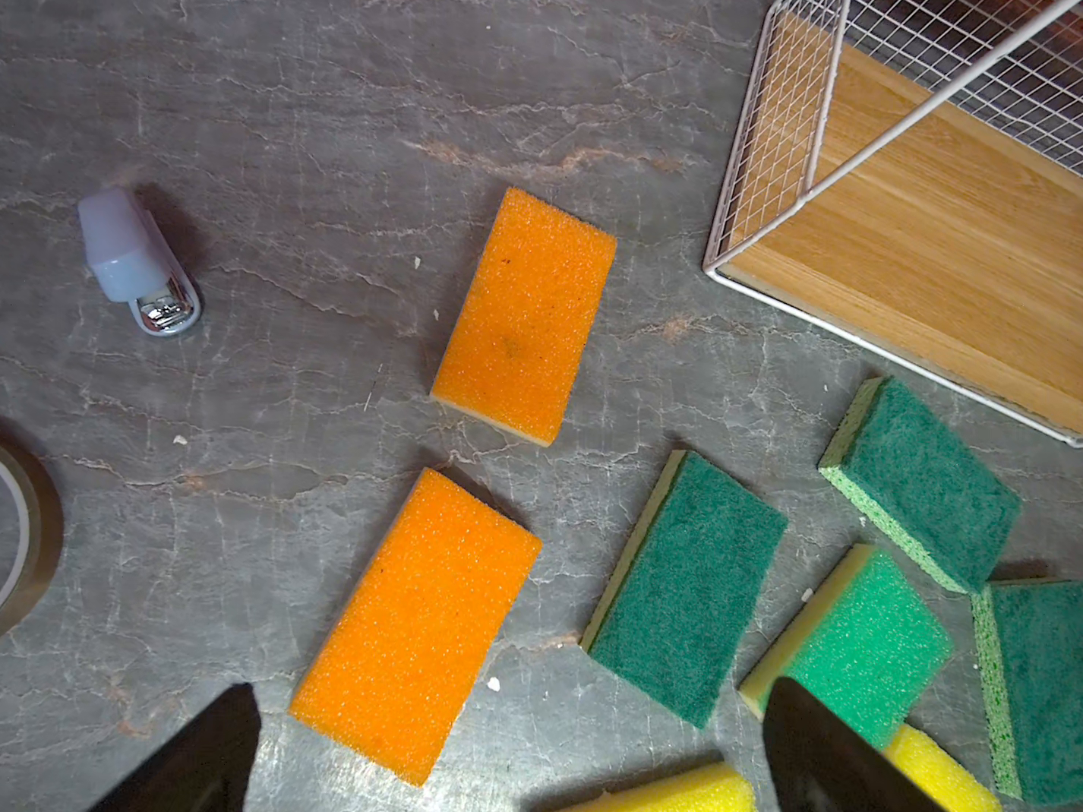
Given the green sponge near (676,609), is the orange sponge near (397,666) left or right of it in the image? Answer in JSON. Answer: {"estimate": "left"}
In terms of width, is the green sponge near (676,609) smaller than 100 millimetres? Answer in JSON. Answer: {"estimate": true}
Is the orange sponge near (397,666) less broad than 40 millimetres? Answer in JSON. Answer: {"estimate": false}
